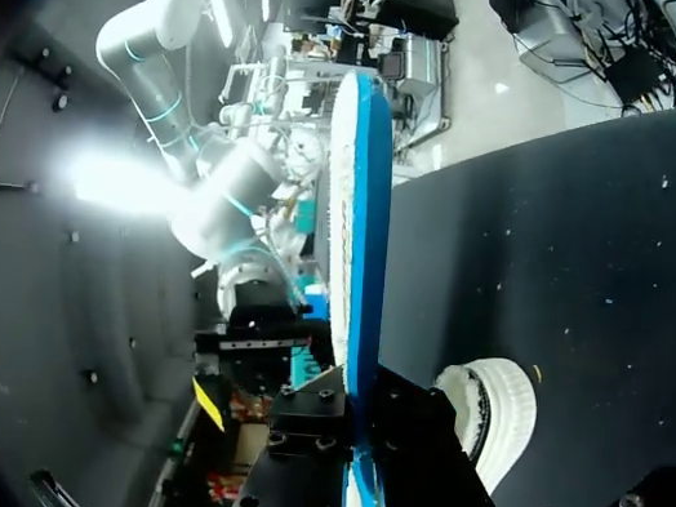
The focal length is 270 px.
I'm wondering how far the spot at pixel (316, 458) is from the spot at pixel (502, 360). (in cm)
16.1 cm
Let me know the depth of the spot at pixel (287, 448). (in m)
0.062 m
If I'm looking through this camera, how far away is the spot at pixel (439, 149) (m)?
1.636 m
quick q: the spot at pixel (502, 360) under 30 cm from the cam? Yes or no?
yes
